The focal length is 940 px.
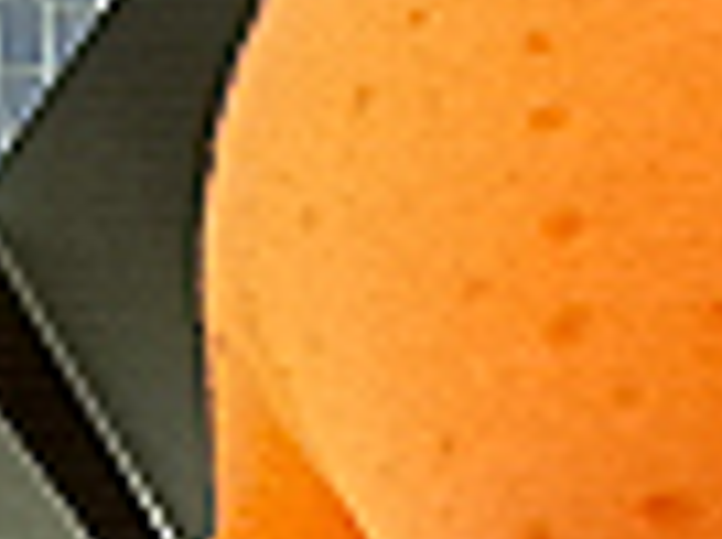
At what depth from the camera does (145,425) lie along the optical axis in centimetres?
41.9

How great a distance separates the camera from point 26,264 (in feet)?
1.439

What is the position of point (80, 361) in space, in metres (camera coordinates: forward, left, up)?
(0.434, 0.128, -0.042)

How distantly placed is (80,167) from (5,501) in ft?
0.531

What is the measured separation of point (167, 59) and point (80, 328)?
0.144 m

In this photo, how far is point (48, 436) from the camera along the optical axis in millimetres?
427

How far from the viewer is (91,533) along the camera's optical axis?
0.420 m

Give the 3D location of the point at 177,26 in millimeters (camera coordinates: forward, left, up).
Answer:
(317, 62, 82)

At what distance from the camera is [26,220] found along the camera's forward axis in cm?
43.0

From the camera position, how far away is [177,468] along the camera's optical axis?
41.3 cm

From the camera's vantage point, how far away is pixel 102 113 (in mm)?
380

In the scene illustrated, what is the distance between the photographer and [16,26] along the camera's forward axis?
68.1 centimetres

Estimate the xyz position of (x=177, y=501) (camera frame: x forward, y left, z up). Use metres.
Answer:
(0.418, 0.080, -0.102)

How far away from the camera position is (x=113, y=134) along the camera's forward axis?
1.241 feet
